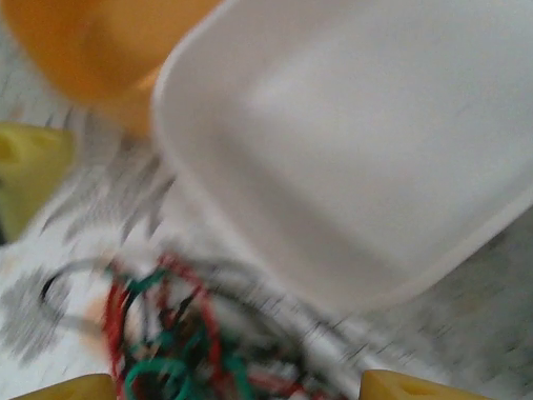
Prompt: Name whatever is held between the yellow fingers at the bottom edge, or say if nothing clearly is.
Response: Nothing is clearly held

Prompt: Sighting down the gripper, is the white tray at column 388, row 141 within 50 mm of that line? Yes or no?
Response: No.

Prompt: remaining end effector advance to the white tray at column 388, row 141 (mm)? Tell me briefly.
Response: 162 mm forward.

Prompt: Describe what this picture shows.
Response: A blurry close-up shows a white tray beside an orange container and a tangle of red, green and dark wires on a light surface with grey patterns, with yellow gripper parts at the edges.

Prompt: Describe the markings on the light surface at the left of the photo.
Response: Grey, feathery leaf-like shapes

